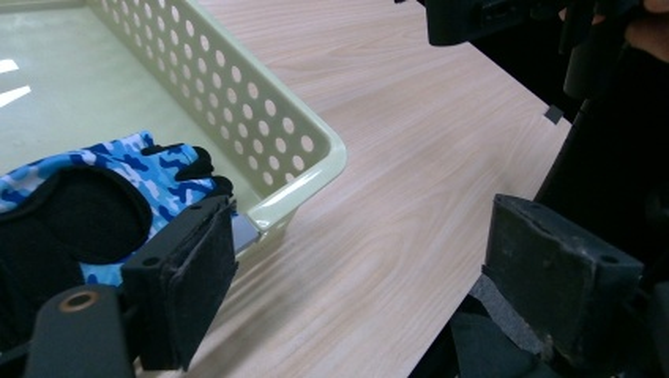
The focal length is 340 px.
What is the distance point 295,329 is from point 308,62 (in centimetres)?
26.1

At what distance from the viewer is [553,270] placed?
0.071 metres

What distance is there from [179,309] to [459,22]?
0.166m

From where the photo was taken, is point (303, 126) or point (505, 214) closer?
point (505, 214)

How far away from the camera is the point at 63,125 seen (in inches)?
8.38

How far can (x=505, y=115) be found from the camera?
0.423 meters

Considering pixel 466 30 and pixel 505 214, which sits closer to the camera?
pixel 505 214

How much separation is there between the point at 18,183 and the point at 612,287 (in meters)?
0.212

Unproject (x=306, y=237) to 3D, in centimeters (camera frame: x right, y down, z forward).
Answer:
(-1.9, 3.2, 23.0)

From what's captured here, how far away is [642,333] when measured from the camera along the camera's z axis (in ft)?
0.187

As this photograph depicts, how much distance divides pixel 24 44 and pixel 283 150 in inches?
8.15

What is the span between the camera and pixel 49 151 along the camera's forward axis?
0.655ft

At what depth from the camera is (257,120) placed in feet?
0.652

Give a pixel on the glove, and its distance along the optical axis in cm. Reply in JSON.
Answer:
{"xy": [134, 169], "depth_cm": 18.8}

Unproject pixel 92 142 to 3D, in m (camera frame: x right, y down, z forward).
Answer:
(-0.152, -0.029, 0.213)

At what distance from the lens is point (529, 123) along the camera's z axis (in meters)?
0.433

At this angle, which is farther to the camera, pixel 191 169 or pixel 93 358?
pixel 191 169

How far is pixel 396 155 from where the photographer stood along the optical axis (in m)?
0.311
